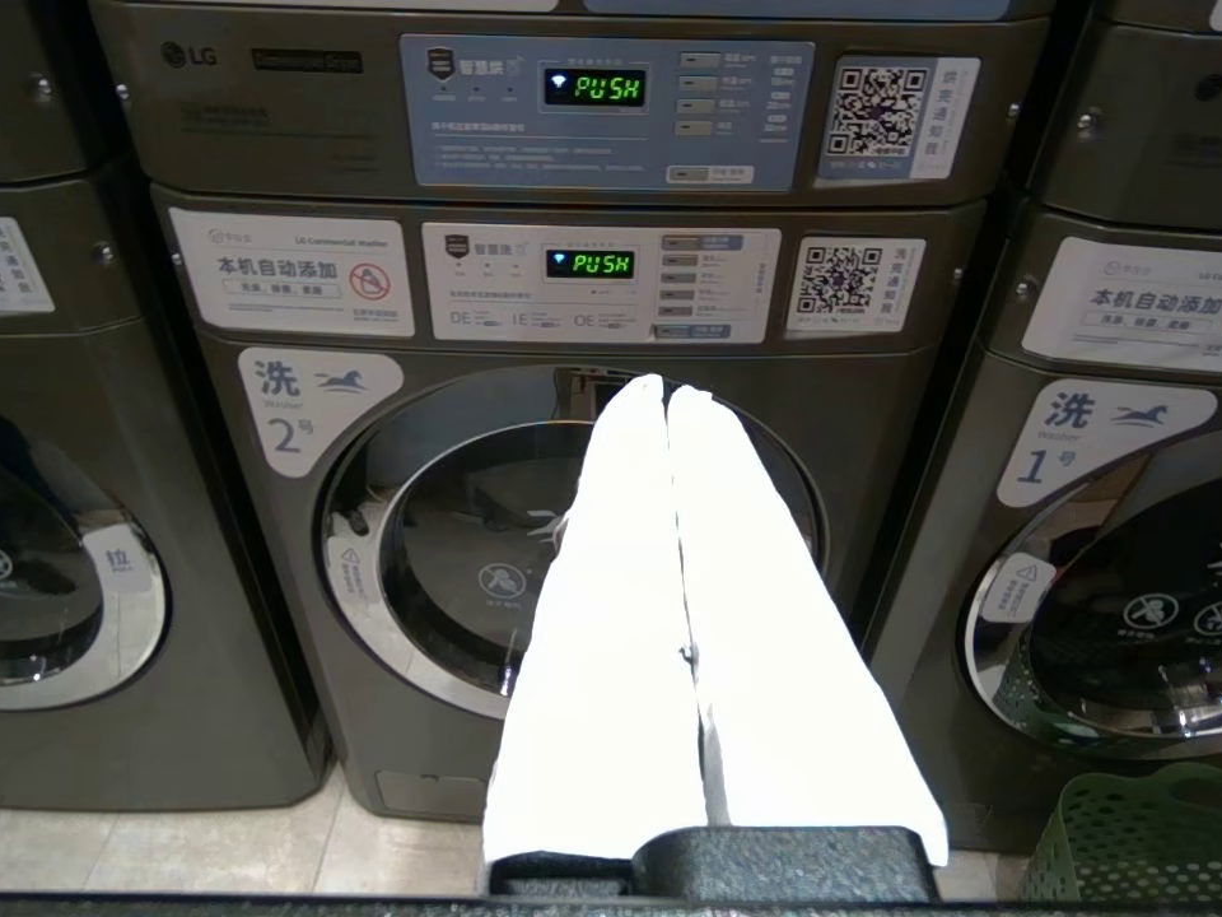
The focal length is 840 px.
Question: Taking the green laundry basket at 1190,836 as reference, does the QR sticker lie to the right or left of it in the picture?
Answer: left

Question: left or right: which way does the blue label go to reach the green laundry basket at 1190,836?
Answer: right

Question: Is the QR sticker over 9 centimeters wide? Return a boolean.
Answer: False

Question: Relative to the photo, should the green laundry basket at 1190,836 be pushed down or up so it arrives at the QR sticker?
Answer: up

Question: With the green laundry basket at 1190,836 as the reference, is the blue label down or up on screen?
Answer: up

